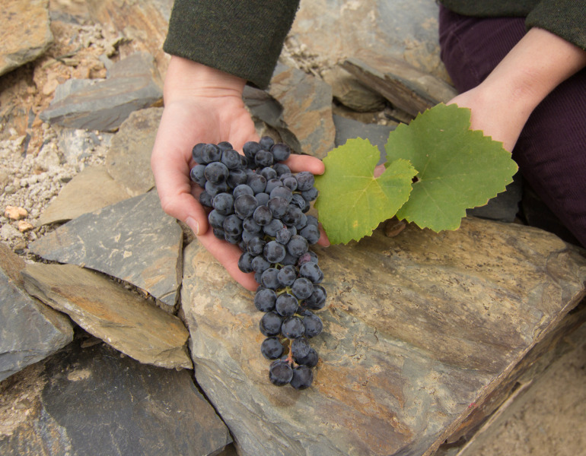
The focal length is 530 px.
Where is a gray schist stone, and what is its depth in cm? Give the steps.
Pixel: (111, 314)
Edge pixels: (26, 267), (192, 365)
Size in the image = √((192 - 26)² + (365 - 267)²) = 193 px
True size ≈ 14.8 cm
Depth = focal length · true size / size in the image = 530 · 14.8 / 193 = 40.6 cm
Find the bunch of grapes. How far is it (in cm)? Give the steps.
Pixel: (270, 245)
Edge pixels: (229, 143), (309, 384)
Size in the image = √((309 - 229)² + (384 - 143)²) = 254 px
True size ≈ 17.6 cm
Depth = focal length · true size / size in the image = 530 · 17.6 / 254 = 36.7 cm
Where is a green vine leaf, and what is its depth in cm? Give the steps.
Pixel: (449, 166)
Edge pixels: (434, 107), (458, 226)
Size in the image = √((458 - 434)² + (226 - 107)²) = 121 px
True size ≈ 9.1 cm
Depth = focal length · true size / size in the image = 530 · 9.1 / 121 = 39.9 cm
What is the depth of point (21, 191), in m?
0.501
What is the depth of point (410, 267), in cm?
43.1
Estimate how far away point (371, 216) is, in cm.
39.4
